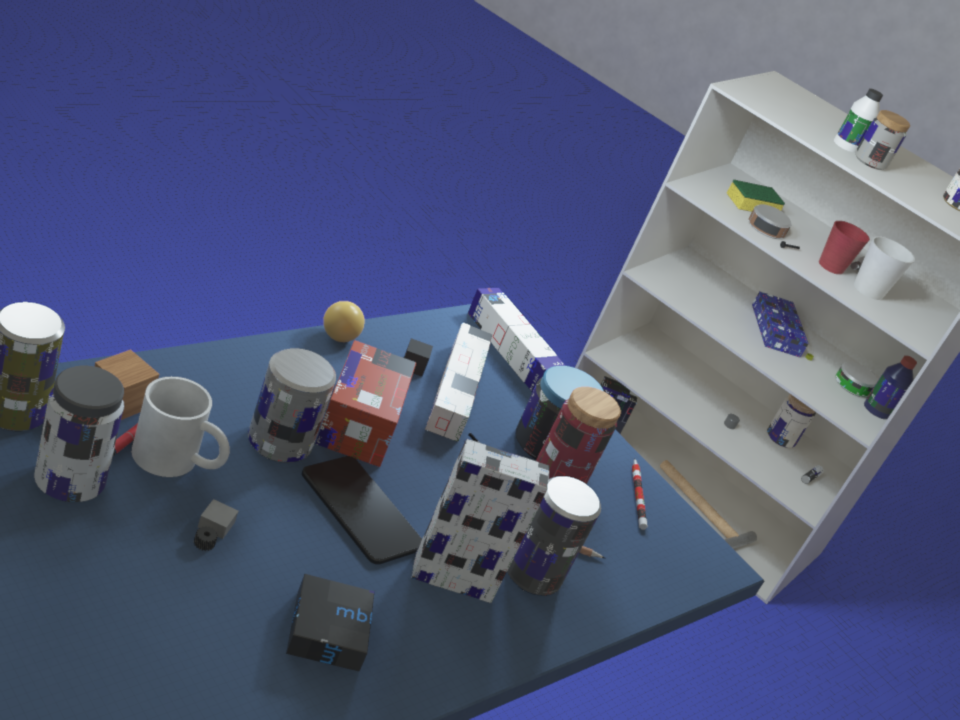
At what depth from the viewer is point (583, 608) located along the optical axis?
135.5 cm

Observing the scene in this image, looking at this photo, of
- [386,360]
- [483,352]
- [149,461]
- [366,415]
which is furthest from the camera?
[483,352]

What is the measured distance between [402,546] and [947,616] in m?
2.043

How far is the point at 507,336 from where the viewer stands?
1.690m

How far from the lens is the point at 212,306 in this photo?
9.619 ft

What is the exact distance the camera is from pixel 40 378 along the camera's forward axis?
124.5 centimetres

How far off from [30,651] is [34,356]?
299 millimetres

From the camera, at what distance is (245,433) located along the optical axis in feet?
4.581

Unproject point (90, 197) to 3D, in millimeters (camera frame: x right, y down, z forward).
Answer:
(-979, -409, 3127)

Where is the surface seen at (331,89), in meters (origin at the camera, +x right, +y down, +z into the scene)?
(-0.494, -0.899, 4.133)

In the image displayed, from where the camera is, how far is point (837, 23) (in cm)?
443.0

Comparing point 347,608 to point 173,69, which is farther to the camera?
point 173,69

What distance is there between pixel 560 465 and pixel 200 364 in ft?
1.444

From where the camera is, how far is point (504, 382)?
165.4cm

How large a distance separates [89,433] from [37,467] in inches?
3.43

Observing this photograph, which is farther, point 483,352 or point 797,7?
point 797,7

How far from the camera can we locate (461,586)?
1.302 meters
